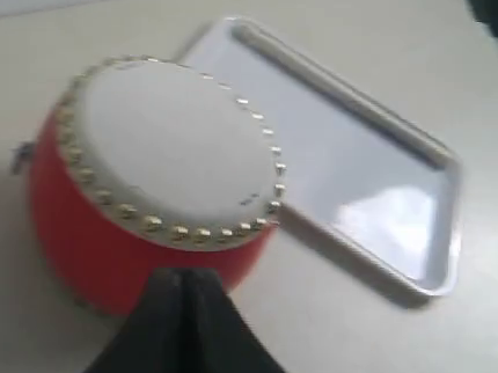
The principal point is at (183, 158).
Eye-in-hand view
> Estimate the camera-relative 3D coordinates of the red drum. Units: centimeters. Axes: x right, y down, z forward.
(-1.4, 0.7, 27.6)
